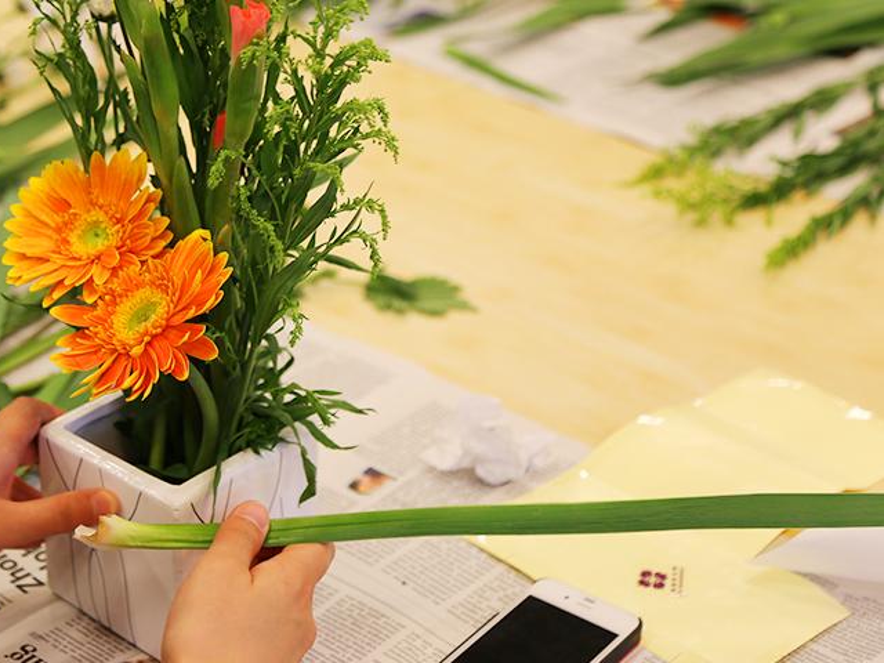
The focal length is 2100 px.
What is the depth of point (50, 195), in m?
1.134
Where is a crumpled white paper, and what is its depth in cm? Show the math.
Location: (486, 444)
Edges: (426, 449), (544, 456)
Span in the image = sqrt((544 - 426)**2 + (456 - 449)**2) = 118 px
True span ~ 7.8 cm
Depth = focal length * true span / span in the image = 2100 * 7.8 / 118 = 138.8 cm
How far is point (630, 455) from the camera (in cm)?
137.7
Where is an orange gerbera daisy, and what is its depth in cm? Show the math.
Location: (147, 321)
Edges: (69, 370), (225, 256)
Span in the image = sqrt((225 - 69)**2 + (370 - 256)**2) = 193 px
True span ~ 10.1 cm
Depth = focal length * true span / span in the image = 2100 * 10.1 / 193 = 109.9 cm
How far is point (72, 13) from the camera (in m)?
1.104
